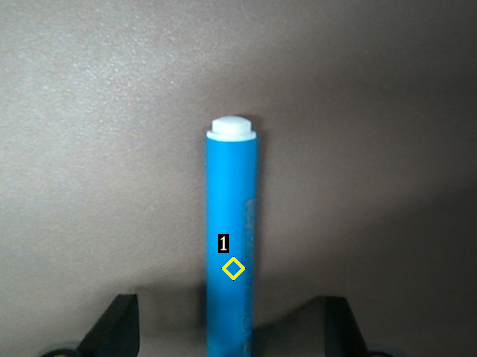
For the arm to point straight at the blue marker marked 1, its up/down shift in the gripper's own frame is 2.6 cm up.
